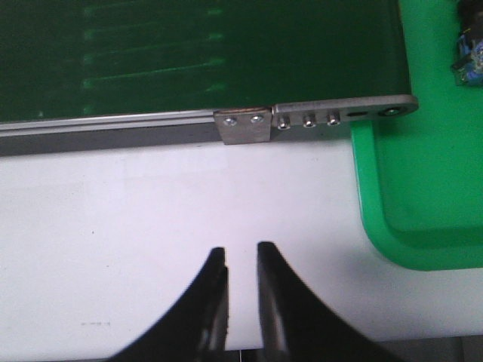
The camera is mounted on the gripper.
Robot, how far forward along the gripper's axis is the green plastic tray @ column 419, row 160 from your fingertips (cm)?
About 15.6 centimetres.
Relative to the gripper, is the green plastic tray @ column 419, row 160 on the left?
no
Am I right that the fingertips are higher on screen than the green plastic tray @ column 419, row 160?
No.
